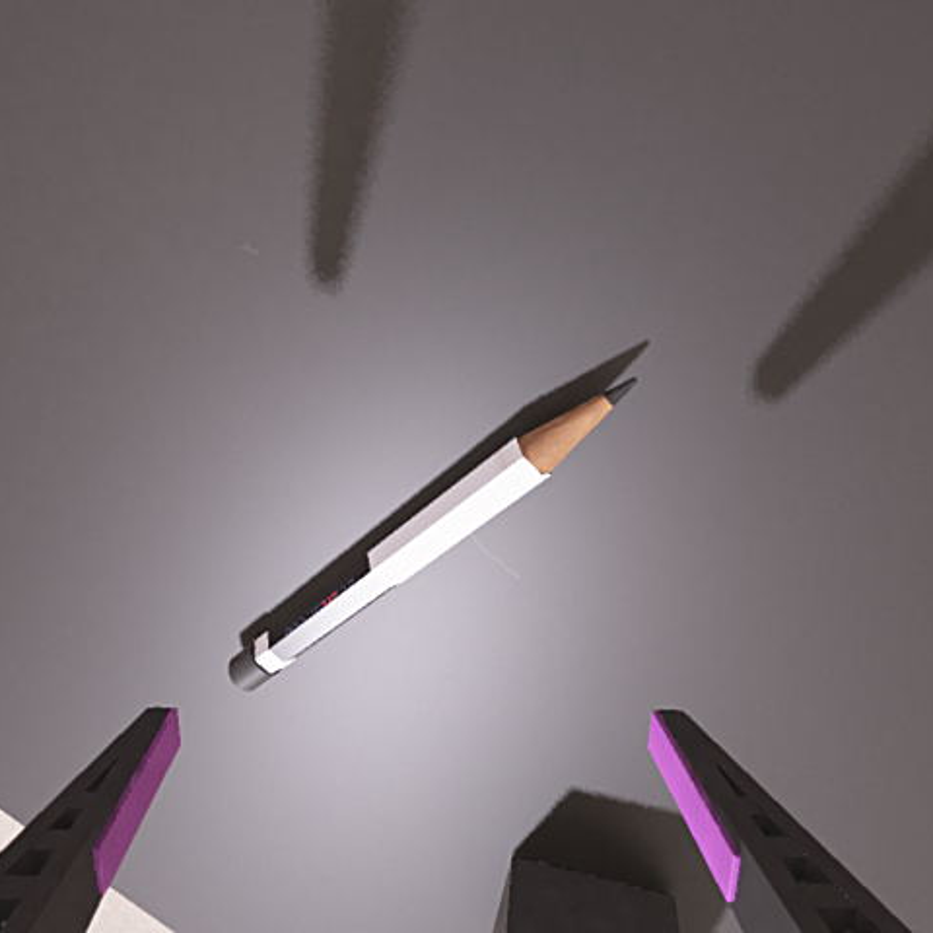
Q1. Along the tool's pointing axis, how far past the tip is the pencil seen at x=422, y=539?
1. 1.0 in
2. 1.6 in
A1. 2.

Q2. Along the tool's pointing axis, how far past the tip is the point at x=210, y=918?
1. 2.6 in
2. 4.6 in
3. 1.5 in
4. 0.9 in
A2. 2.

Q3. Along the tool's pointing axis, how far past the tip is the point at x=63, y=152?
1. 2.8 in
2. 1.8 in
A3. 2.

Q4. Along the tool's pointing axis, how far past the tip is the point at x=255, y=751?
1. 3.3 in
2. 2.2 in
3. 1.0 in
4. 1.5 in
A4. 1.

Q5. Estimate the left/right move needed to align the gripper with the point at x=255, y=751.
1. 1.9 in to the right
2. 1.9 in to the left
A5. 2.

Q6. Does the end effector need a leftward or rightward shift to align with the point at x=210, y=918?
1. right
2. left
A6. 2.

